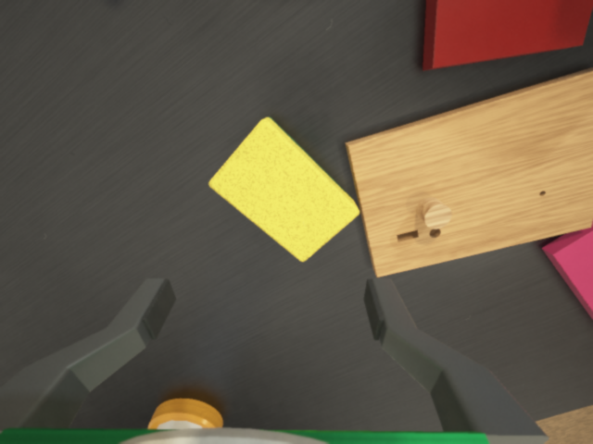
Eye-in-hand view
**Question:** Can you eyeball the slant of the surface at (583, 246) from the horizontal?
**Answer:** 0 degrees

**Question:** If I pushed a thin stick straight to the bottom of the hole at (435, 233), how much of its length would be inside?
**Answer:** 0.7 centimeters

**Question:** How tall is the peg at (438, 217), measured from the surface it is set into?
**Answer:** 1.6 centimeters

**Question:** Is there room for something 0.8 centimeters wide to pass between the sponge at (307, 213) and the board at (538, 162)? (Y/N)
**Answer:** N

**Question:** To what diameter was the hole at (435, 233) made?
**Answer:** 0.9 centimeters

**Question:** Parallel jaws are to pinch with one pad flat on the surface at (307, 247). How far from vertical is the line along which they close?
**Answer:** 0 degrees

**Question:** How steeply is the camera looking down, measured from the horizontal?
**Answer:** 65 degrees

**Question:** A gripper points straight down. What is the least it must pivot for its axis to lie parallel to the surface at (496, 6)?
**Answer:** 90 degrees

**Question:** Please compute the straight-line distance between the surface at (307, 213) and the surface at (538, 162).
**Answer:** 17.3 centimeters

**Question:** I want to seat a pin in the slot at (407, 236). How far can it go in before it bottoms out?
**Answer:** 1.1 centimeters

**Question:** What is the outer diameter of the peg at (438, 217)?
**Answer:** 1.9 centimeters

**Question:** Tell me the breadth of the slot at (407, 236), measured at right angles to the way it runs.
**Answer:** 0.7 centimeters

